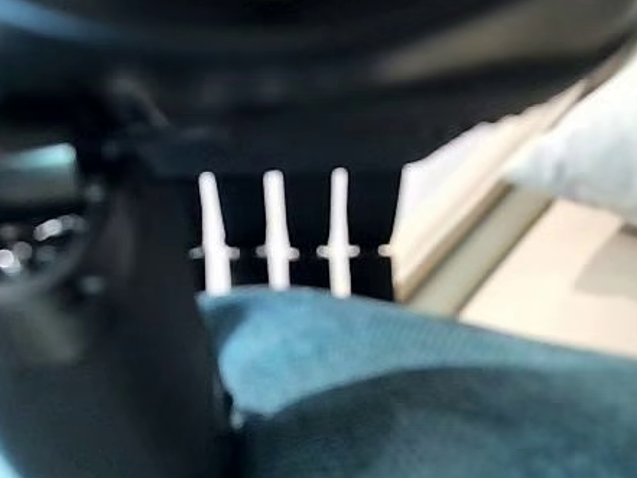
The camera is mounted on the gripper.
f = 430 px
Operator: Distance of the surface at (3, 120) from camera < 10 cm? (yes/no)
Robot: yes
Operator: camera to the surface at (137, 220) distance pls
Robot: 5.9 cm
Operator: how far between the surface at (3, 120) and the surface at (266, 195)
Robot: 9.3 cm
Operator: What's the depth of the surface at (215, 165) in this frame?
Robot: 7.1 cm
